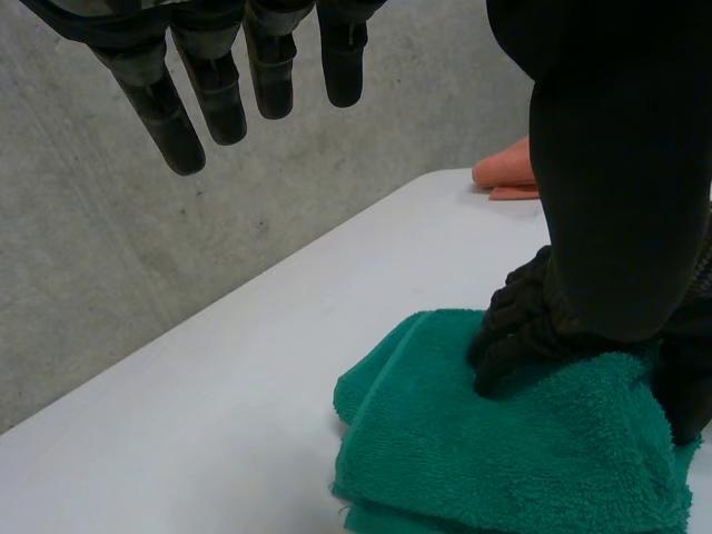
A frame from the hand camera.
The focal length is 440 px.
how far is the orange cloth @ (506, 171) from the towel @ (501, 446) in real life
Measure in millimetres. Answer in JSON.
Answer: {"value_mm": 512}
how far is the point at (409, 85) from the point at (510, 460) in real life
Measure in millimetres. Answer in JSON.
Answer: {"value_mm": 883}
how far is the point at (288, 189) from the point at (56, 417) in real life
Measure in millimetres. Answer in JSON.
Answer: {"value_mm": 485}
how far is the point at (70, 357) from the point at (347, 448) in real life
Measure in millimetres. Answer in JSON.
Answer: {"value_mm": 499}
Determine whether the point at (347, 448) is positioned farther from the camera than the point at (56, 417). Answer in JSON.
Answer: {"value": false}
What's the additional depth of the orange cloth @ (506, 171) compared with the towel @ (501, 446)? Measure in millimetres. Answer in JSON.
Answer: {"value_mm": 419}
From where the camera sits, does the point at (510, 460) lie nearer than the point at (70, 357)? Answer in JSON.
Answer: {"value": true}
